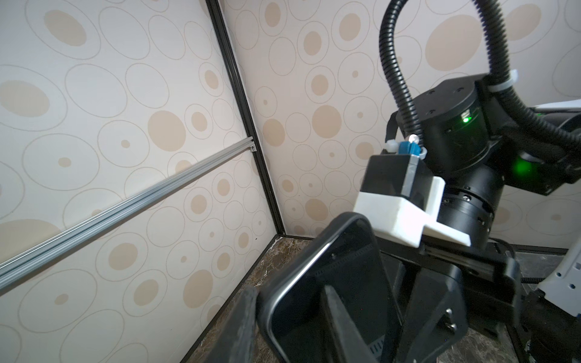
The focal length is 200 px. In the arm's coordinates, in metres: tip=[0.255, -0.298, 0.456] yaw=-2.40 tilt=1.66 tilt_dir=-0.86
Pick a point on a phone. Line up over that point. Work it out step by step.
Phone: pixel (339, 260)
Where the gripper would land: (286, 299)
Error right in the picture ≈ 0.028 m
Error up in the picture ≈ 0.012 m
Picture right, in the arm's axes = (cos(yaw), sin(yaw)) = (cos(-2.40), sin(-2.40)) = (-0.737, -0.675)
Picture up, in the arm's axes = (-sin(yaw), cos(yaw)) = (0.675, -0.737)
Move = error right × picture right + error up × picture up = 0.028 × (-0.737, -0.675) + 0.012 × (0.675, -0.737) = (-0.013, -0.028) m
Target = tip + move = (0.255, -0.298) + (-0.013, -0.028) = (0.242, -0.326) m
Distance to move = √((-0.013)² + (-0.028)²) = 0.031 m
Lined up before moving (within 0.02 m)? 0.031 ≥ 0.02, so no
